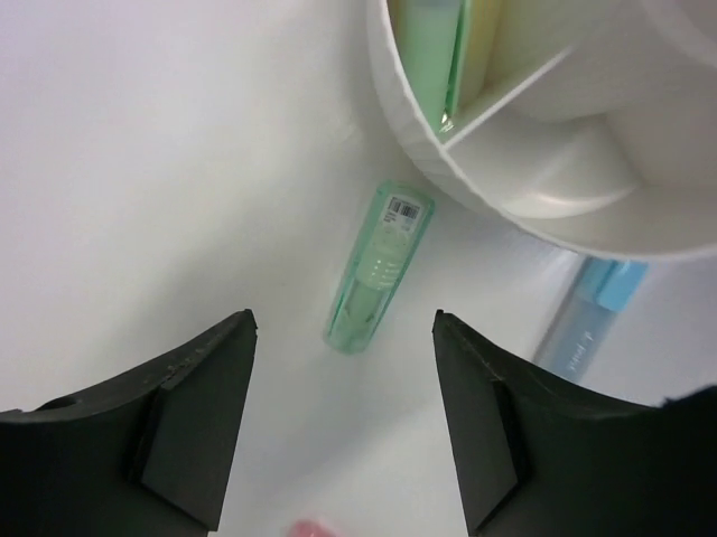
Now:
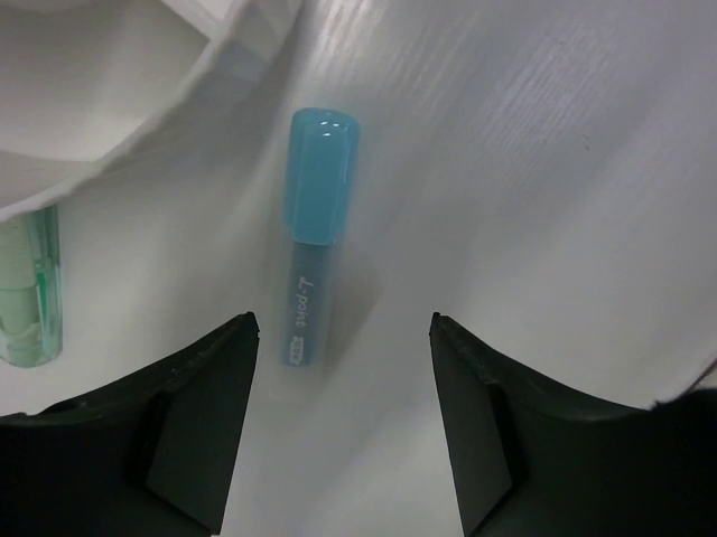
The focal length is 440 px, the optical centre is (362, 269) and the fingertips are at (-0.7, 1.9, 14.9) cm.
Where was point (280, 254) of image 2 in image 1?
[571, 309]
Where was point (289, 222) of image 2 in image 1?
[598, 291]
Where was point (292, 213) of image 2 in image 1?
[602, 286]
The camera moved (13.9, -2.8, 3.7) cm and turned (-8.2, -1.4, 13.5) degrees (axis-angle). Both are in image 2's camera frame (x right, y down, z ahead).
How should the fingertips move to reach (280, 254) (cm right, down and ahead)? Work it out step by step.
Match in image 1: (571, 309)
Lens distortion: small
Without the rotation = (571, 309) rotated by (8.2, 1.4, -13.5) degrees = (582, 195)
Disparity in x = 582 - 280 = 302 px
Pixels from centre = 582 - 362 = 220 px
Depth = (focal length * move right - pixels from centre * move ahead) / disparity = (440 * 13.9 - 220 * 3.7) / 302 = (6116 - 814) / 302 = 5302 / 302 = 17.6 cm
Right of the camera = (x - centre x) * depth / focal length = (280 - 362) * 17.6 / 440 = -3.3 cm
Down from the camera = (y - centre y) * depth / focal length = (254 - 269) * 17.6 / 440 = -0.6 cm
From the fingertips = (right, down, depth) - fingertips = (-3.3, -0.6, 17.6) - (-0.7, 1.9, 14.9) = (-2.6, -2.5, 2.7) cm
Is that point where the fingertips would close? no
